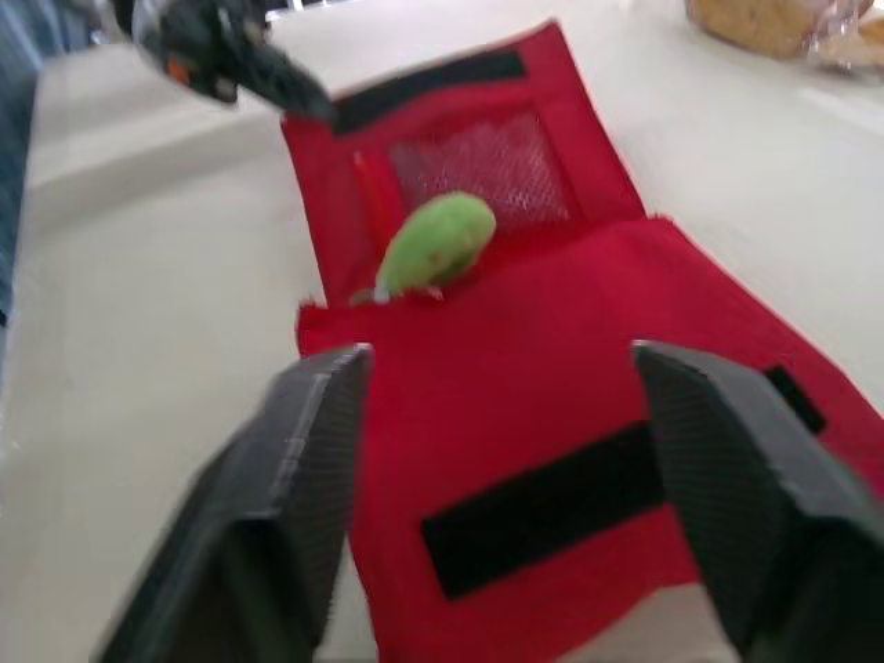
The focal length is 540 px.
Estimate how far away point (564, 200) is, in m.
0.291
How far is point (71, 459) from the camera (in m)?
0.231
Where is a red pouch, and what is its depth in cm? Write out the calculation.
Position in the image: (499, 125)
Opposite edges: (308, 219), (597, 119)
Apparent span = √((597 - 308)² + (219 - 119)²) = 306 px
Real span ≈ 17.7 cm
Distance = focal length × real span / apparent span = 540 × 17.7 / 306 = 31.2 cm
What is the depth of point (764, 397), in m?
0.071
